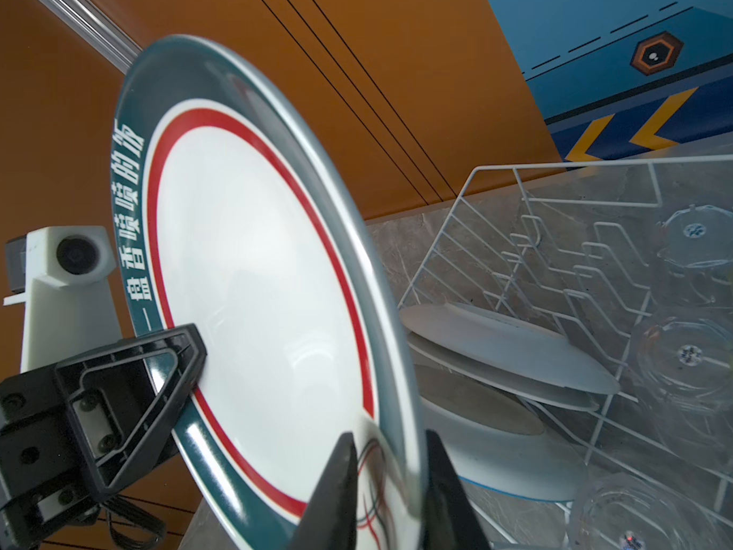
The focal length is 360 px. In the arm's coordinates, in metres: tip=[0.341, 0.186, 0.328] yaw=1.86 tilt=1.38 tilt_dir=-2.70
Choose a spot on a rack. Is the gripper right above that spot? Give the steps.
Rack: at (539, 252)
Going straight down, the gripper lands at: (382, 449)
Gap right in the picture: about 0.027 m
Gap up in the picture: about 0.313 m
Picture right, in the arm's axes = (cos(yaw), sin(yaw)) = (cos(1.86), sin(1.86)) = (-0.285, 0.958)
Picture up, in the arm's axes = (-sin(yaw), cos(yaw)) = (-0.958, -0.285)
Move = gap right * picture right + gap up * picture up = 0.027 * (-0.285, 0.958) + 0.313 * (-0.958, -0.285) = (-0.308, -0.063) m
New position = tip + move = (0.341, 0.186) + (-0.308, -0.063) = (0.033, 0.123) m
Length of the move = sqrt((-0.308)^2 + (-0.063)^2) = 0.314 m
Lined up (within 0.02 m)? 0.314 >= 0.02, so no
